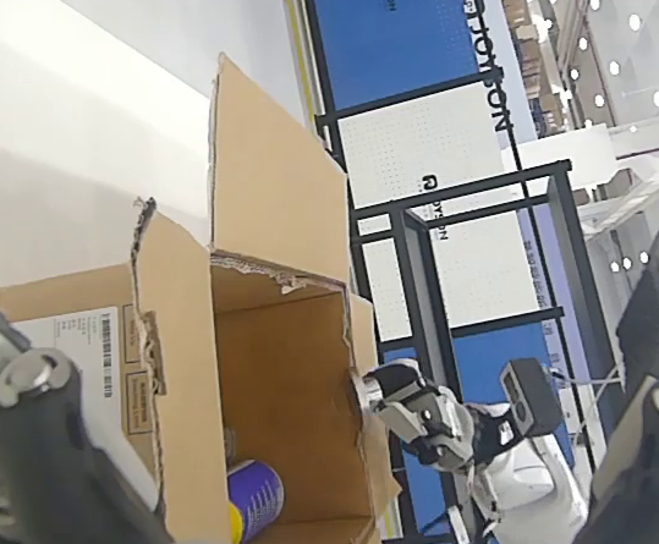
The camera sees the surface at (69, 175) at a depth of 0.48 meters.
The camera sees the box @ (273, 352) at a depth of 0.63 meters.
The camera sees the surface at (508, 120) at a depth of 3.19 meters.
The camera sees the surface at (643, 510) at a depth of 0.07 meters.
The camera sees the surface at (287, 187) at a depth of 0.45 meters.
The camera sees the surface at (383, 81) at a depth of 3.43 meters.
